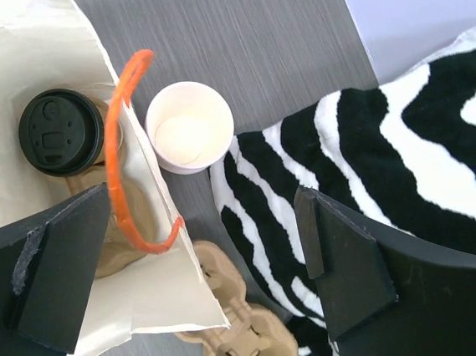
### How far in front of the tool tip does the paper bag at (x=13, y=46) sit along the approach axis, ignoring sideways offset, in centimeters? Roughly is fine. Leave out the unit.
13

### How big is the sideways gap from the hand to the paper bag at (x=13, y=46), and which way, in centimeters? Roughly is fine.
14 left

